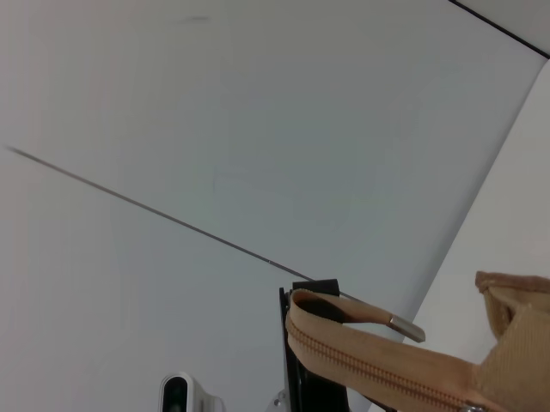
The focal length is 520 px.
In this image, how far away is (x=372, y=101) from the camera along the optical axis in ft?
2.198

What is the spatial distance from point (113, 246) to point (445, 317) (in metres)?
0.418

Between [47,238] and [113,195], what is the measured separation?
0.094 metres

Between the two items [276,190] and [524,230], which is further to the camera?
[276,190]

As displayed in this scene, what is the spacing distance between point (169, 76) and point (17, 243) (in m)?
0.274

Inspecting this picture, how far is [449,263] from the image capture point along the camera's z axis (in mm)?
675

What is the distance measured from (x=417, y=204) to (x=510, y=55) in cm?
22.5

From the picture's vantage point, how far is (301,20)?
2.113 ft

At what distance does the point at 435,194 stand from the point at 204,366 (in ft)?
1.257

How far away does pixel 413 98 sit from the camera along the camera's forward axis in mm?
674

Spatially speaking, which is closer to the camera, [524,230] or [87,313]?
[524,230]

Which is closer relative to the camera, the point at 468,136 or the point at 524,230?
the point at 524,230

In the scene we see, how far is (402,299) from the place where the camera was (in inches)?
28.26

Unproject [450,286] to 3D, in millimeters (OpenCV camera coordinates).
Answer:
(211, 98, 651)

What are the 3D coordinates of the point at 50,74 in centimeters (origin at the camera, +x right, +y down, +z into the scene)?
(-26.9, -15.6, 61.4)

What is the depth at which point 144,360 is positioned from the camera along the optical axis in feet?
2.229

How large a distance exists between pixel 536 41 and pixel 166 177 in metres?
0.498

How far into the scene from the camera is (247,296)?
68.9 cm

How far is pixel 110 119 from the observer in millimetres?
632

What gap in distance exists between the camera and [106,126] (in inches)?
24.90

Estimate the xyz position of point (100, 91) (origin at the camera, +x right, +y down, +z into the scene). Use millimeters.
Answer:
(-214, -138, 625)
